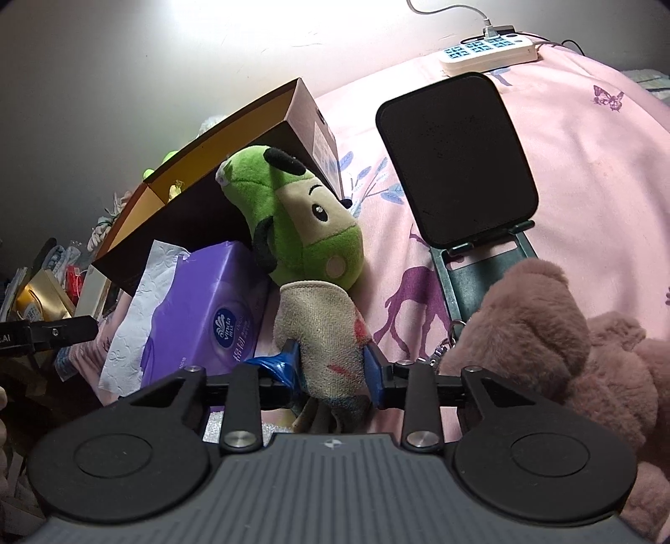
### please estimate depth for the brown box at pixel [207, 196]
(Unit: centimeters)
26.5 cm.

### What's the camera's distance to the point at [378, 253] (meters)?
0.250 m.

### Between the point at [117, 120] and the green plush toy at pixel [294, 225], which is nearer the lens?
The green plush toy at pixel [294, 225].

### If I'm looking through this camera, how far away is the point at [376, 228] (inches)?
10.4 in.

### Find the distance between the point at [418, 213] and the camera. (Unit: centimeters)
15.9 cm.

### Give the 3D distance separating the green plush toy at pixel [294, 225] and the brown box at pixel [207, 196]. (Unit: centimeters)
11.9 cm.

